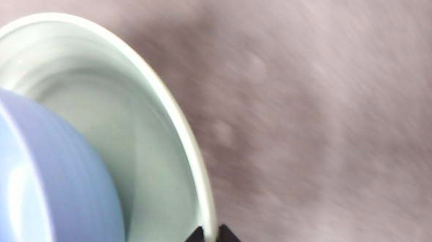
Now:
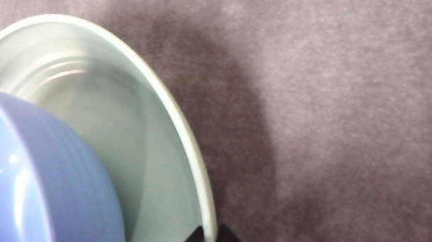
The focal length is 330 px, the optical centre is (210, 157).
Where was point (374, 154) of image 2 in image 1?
hidden
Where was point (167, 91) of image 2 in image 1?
moved
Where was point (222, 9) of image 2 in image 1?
hidden
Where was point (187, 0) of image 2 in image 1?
hidden
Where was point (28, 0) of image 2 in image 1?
out of view
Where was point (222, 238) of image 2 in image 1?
on the gripper
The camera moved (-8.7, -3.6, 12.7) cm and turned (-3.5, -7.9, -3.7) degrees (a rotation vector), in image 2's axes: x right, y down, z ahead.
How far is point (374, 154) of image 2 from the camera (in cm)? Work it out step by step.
In image 1: hidden, so can't triangulate
Estimated depth ≈ 11.5 cm
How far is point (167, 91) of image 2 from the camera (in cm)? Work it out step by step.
In image 1: it moved, so can't triangulate
Estimated depth ≈ 12.4 cm
